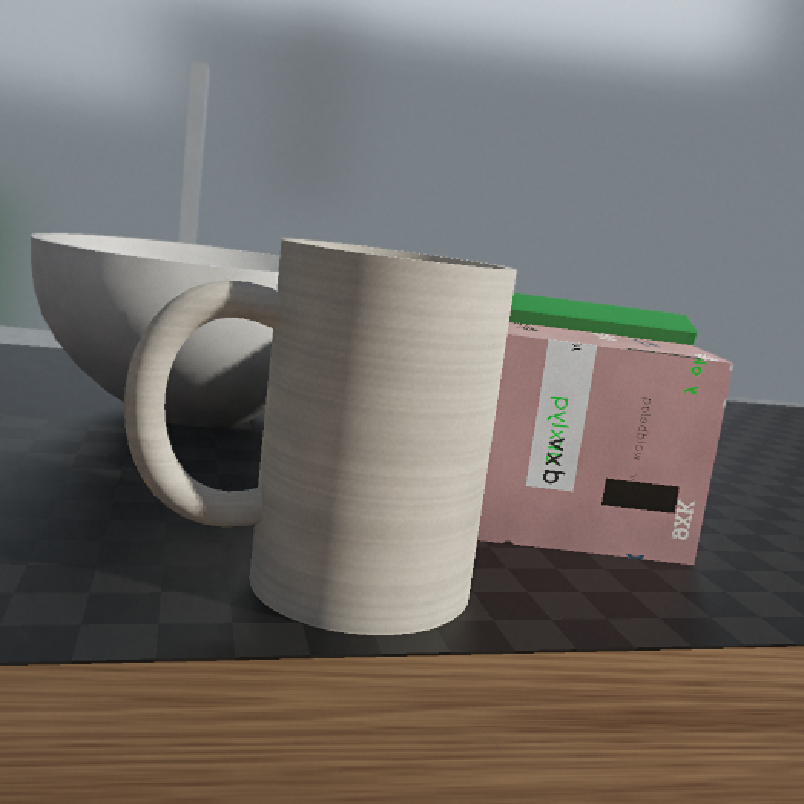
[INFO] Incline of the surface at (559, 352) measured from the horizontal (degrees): 90 degrees
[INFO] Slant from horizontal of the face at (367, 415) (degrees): 90 degrees
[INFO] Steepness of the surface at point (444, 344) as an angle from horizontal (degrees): 90 degrees
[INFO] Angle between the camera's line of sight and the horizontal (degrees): 12 degrees
